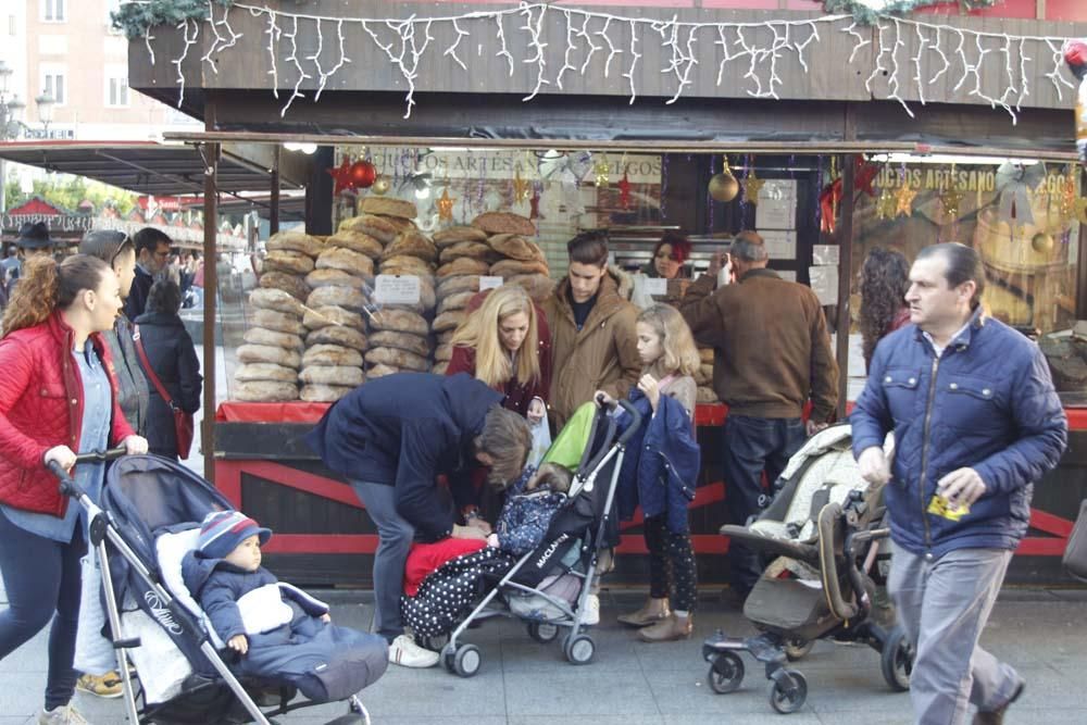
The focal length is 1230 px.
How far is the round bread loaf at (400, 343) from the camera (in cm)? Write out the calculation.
Endpoints: (368, 335), (431, 348)
Physical size ~ 35.1 cm
Size in the image = sqrt((431 - 368)**2 + (348 - 335)**2) = 64 px
Depth = focal length * physical size / size in the image = 1230 * 35.1 / 64 = 674.6 cm
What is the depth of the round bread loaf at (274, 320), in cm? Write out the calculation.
Endpoints: (250, 318), (305, 329)
Physical size ~ 30.5 cm
Size in the image = sqrt((305 - 250)**2 + (329 - 318)**2) = 56 px
Depth = focal length * physical size / size in the image = 1230 * 30.5 / 56 = 669.9 cm
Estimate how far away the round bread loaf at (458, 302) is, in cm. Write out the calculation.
Endpoints: (436, 310), (480, 292)
Physical size ~ 26.5 cm
Size in the image = sqrt((480 - 436)**2 + (310 - 292)**2) = 48 px
Depth = focal length * physical size / size in the image = 1230 * 26.5 / 48 = 679.1 cm
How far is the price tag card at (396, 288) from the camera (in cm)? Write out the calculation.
Endpoints: (373, 290), (421, 290)
Physical size ~ 26.6 cm
Size in the image = 421 - 373 = 48 px
Depth = focal length * physical size / size in the image = 1230 * 26.6 / 48 = 681.6 cm
